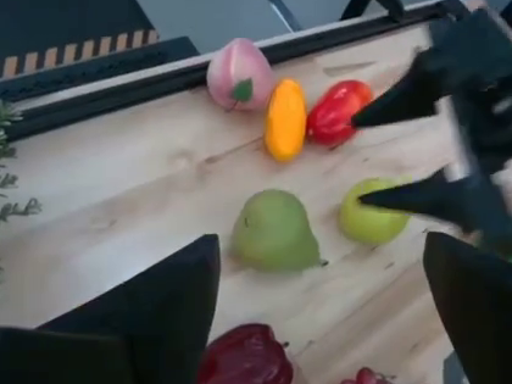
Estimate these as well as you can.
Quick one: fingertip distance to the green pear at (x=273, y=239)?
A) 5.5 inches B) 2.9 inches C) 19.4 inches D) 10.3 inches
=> D) 10.3 inches
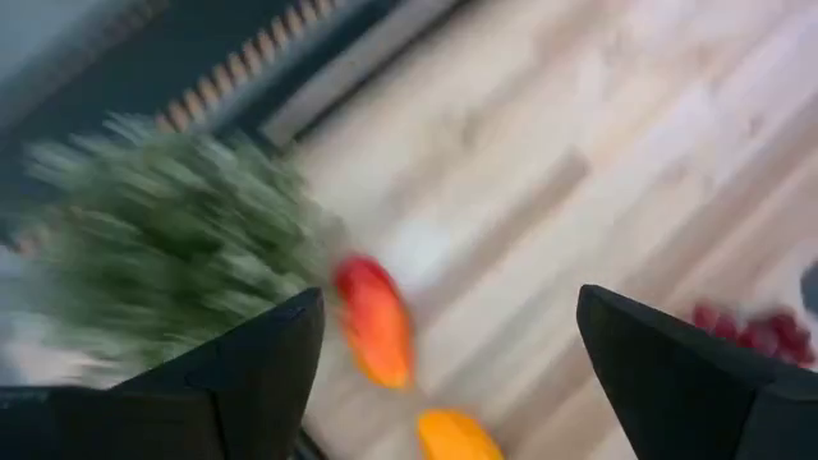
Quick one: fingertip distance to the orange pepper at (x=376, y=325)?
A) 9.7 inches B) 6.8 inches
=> A) 9.7 inches
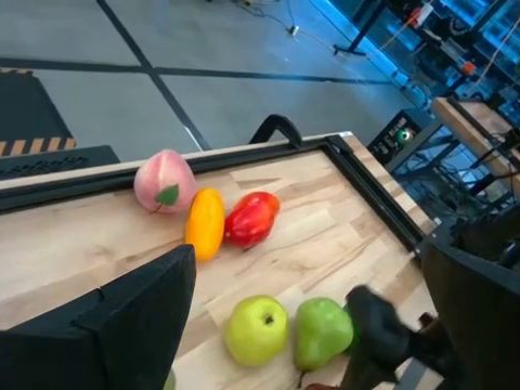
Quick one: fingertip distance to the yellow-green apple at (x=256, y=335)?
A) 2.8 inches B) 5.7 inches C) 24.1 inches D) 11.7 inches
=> D) 11.7 inches
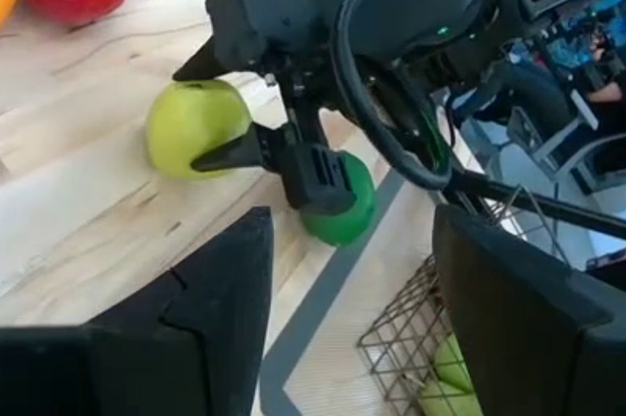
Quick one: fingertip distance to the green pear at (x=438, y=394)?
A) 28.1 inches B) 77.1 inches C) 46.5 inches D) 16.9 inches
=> D) 16.9 inches
